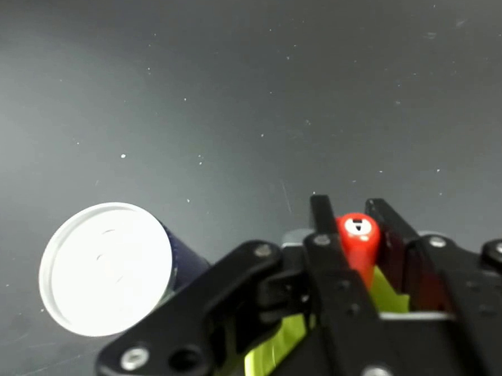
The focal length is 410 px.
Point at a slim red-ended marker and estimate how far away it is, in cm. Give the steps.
Position in the image: (359, 233)
Opposite edges: (355, 213), (371, 284)
Apparent size = √((371 − 355)² + (284 − 213)²) = 73 px
True size ≈ 2.8 cm
Distance from the camera = focal length × true size / apparent size = 410 × 2.8 / 73 = 15.7 cm
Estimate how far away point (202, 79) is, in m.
0.32
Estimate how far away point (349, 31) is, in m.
0.33
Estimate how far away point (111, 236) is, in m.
0.17
